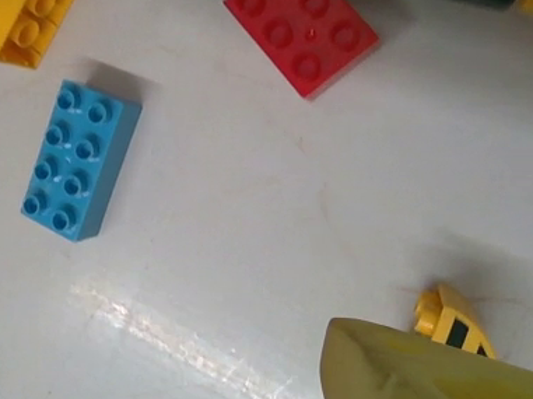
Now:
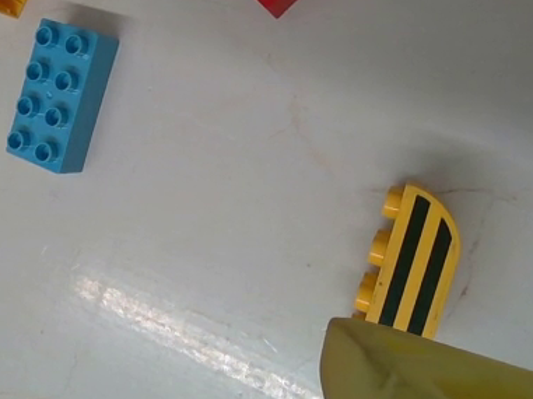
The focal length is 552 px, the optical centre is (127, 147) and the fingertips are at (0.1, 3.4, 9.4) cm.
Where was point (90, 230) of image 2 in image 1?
[104, 296]
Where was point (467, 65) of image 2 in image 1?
[509, 173]
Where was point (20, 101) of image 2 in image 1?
[37, 165]
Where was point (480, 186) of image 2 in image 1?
[513, 297]
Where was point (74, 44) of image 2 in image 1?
[98, 112]
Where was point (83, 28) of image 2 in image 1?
[106, 95]
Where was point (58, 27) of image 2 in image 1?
[80, 91]
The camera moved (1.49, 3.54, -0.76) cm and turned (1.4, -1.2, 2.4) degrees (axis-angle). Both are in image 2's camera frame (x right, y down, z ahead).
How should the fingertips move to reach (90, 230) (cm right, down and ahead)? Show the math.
Same point in image 1: (104, 296)
Lens distortion: small
Corrected for the turn = (104, 296) rotated by (-1.4, 1.2, -2.4) degrees = (122, 311)
Disparity in y = 311 - 230 = 81 px
Pixels from centre = 311 - 147 = 164 px
Depth = (focal length × move down - pixels from centre × move ahead) / disparity = (552 × 3.54 - 164 × (-0.76)) / 81 = (1954.08 - (-124.64)) / 81 = 2078.72 / 81 = 25.7 cm
Right of the camera = (x - centre x) × depth / focal length = (90 - 127) × 25.7 / 552 = -1.7 cm
Down from the camera = (y - centre y) × depth / focal length = (230 - 147) × 25.7 / 552 = 3.9 cm
From the fingertips = (right, down, depth) - fingertips = (-1.7, 3.9, 25.7) - (0.1, 3.4, 9.4) = (-1.8, 0.5, 16.3) cm
Would closing now pinch that exact spot? no
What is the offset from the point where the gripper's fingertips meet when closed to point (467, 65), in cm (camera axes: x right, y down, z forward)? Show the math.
Same point in image 1: (509, 173)
Lens distortion: small
Corrected for the turn = (509, 173) rotated by (-1.4, 1.2, -2.4) degrees = (528, 170)
Disparity in y = 170 - 65 = 105 px
Pixels from centre = 170 - 147 = 23 px
Depth = (focal length × move down - pixels from centre × move ahead) / disparity = (552 × 3.54 - 23 × (-0.76)) / 105 = (1954.08 - (-17.48)) / 105 = 1971.56 / 105 = 18.8 cm
Right of the camera = (x - centre x) × depth / focal length = (467 - 127) × 18.8 / 552 = 11.6 cm
Down from the camera = (y - centre y) × depth / focal length = (65 - 147) × 18.8 / 552 = -2.8 cm
From the fingertips = (right, down, depth) - fingertips = (11.6, -2.8, 18.8) - (0.1, 3.4, 9.4) = (11.5, -6.2, 9.4) cm
Would closing now pinch that exact spot? no
